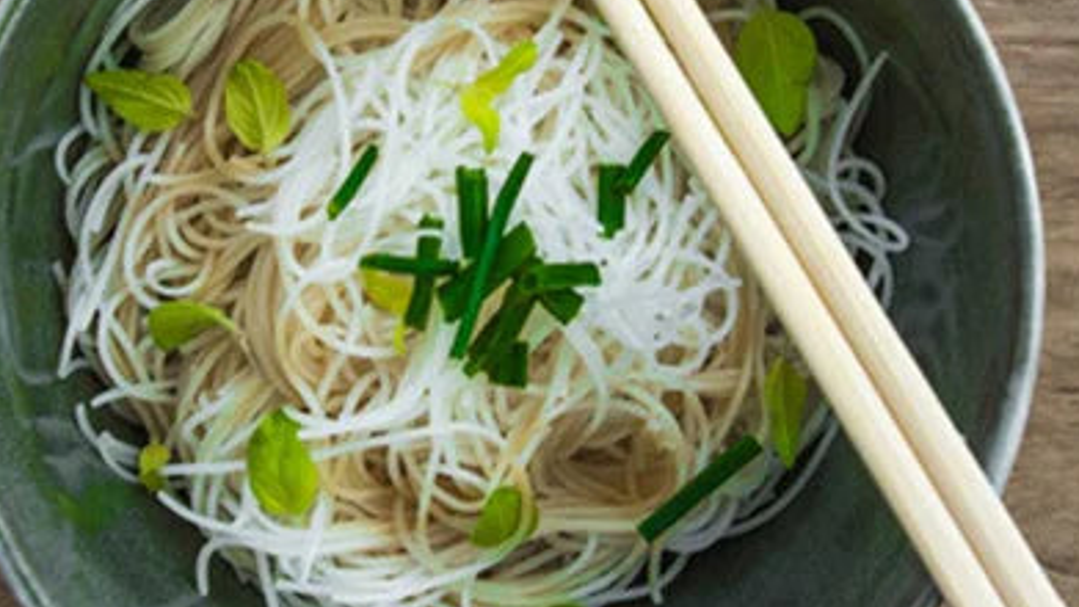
Tell me how long the green herb garnish at pixel x=489, y=252 is, end to end.
2.9cm
Depth to the green ceramic bowl at pixel x=724, y=605, please.
44.6cm
So how far away from us is the wooden chopstick at pixel x=807, y=318 in this picture?
40.3cm
